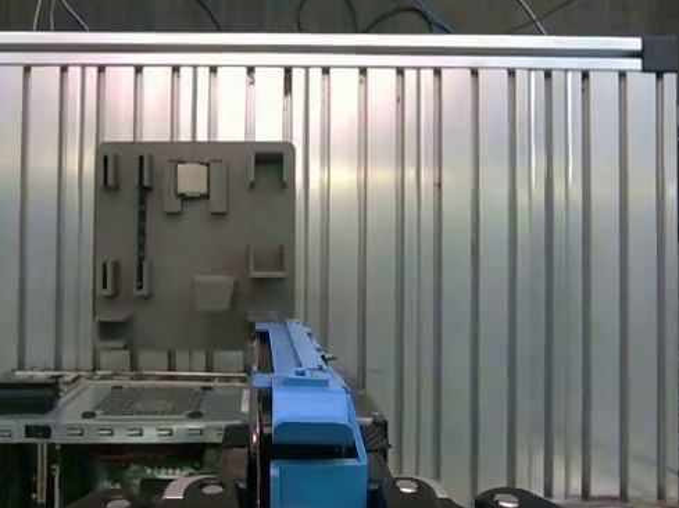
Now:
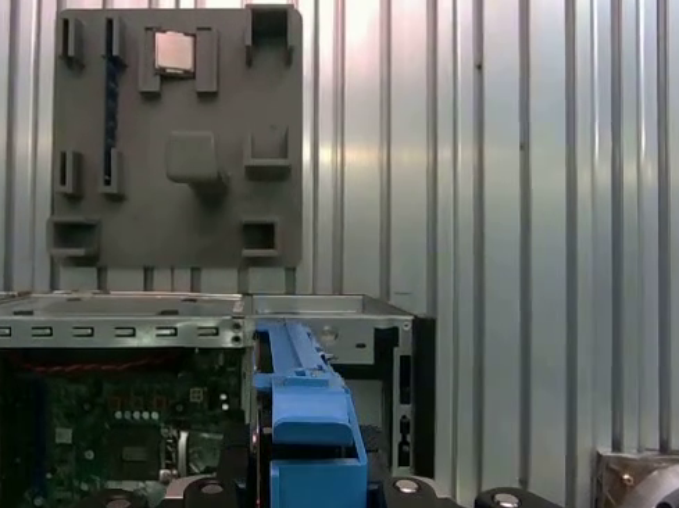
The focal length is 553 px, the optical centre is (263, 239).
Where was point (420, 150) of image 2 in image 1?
[390, 254]
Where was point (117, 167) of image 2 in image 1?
[147, 274]
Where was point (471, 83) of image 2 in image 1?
[431, 200]
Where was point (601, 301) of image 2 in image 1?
[536, 377]
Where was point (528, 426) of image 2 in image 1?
[476, 477]
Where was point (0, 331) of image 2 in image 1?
[75, 431]
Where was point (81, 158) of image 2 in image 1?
[118, 265]
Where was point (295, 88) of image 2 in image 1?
[289, 206]
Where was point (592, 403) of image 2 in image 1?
[527, 459]
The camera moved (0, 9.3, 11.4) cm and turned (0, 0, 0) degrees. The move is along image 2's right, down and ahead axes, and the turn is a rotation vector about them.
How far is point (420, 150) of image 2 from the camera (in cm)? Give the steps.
In image 1: (390, 254)
Lens distortion: small
Without the rotation = (390, 254) rotated by (0, 0, 0) degrees = (390, 254)
Shift in y = 254 - 150 = 104 px
Pixels from centre = 254 - 239 = 15 px
Depth = (focal length · move down - pixels from centre · move ahead) / shift = (553 · 9.3 - 15 · 11.4) / 104 = (5142.9 - 171) / 104 = 4971.9 / 104 = 47.8 cm
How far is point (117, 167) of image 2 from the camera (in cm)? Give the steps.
In image 1: (147, 274)
Lens distortion: small
Without the rotation = (147, 274) rotated by (0, 0, 0) degrees = (147, 274)
Shift in y = 274 - 167 = 107 px
Pixels from centre = 274 - 239 = 35 px
Depth = (focal length · move down - pixels from centre · move ahead) / shift = (553 · 9.3 - 35 · 11.4) / 107 = (5142.9 - 399) / 107 = 4743.9 / 107 = 44.3 cm
